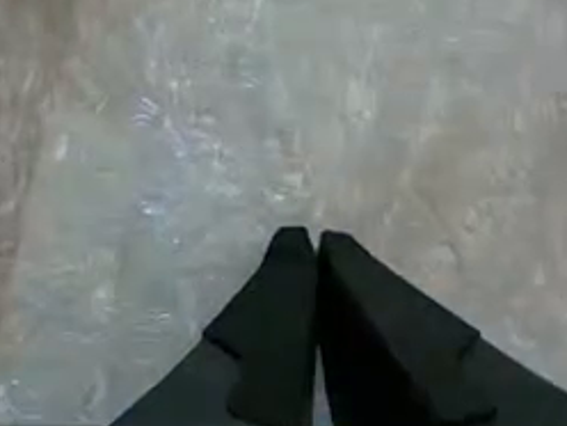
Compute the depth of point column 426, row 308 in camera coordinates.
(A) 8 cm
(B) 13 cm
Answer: A
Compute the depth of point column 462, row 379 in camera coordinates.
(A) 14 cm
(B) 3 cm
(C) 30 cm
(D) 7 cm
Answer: D
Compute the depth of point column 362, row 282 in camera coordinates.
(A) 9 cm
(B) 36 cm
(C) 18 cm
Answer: A
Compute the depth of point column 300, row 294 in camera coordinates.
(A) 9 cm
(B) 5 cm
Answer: A
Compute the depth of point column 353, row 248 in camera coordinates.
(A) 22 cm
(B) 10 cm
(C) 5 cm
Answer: B
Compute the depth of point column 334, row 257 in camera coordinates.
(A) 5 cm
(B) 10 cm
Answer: B
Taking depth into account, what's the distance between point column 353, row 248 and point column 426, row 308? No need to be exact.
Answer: 2 cm
